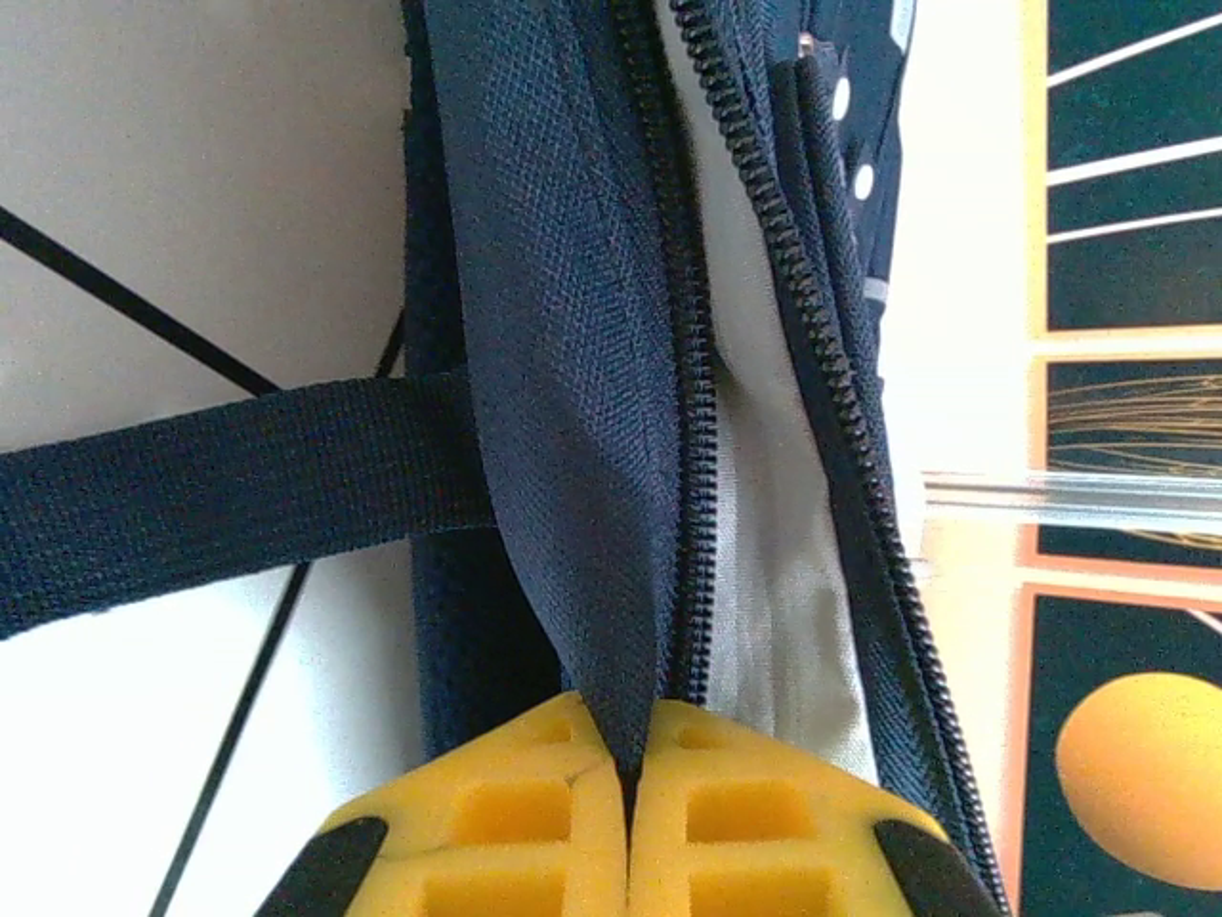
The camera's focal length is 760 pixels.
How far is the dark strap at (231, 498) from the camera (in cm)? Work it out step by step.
Real size ≈ 2.6 cm
Opposite edges: (212, 408), (248, 574)
Size in the image = √((248 − 212)² + (574 − 408)²) = 170 px
Distance = focal length × real size ÷ size in the image = 760 × 2.6 ÷ 170 = 11.6 cm
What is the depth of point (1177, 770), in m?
0.662
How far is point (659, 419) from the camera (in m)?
0.092
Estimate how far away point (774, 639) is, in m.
0.105
